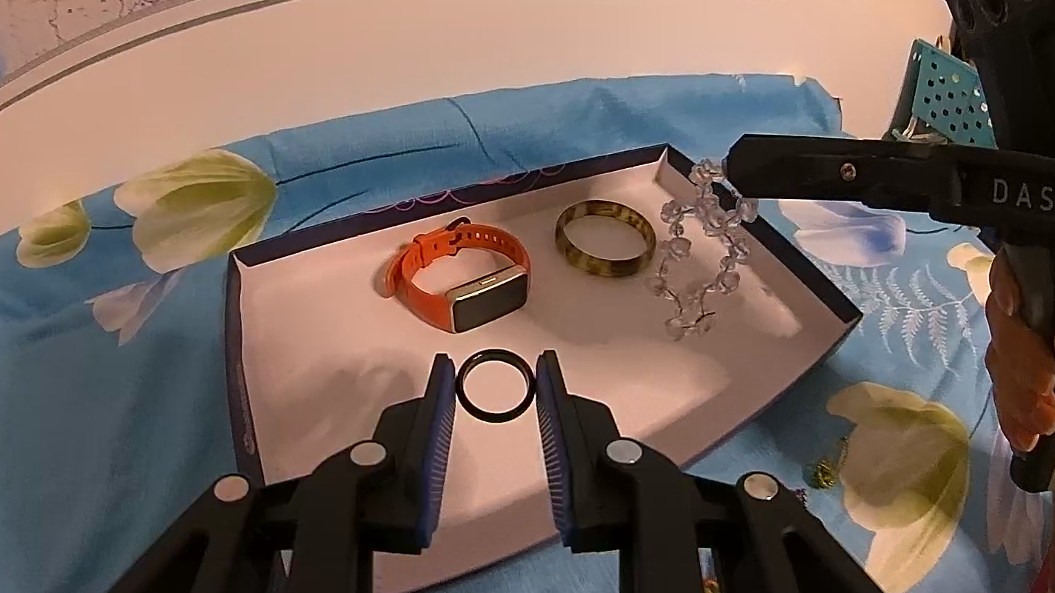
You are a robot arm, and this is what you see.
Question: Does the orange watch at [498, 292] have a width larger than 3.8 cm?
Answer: Yes.

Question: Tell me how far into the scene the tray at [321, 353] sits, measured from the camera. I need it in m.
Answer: I'd estimate 0.206 m.

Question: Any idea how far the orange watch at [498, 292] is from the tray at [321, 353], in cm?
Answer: Best guess: 9.0 cm.

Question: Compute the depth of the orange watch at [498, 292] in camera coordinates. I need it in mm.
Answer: It's roughly 215 mm from the lens.

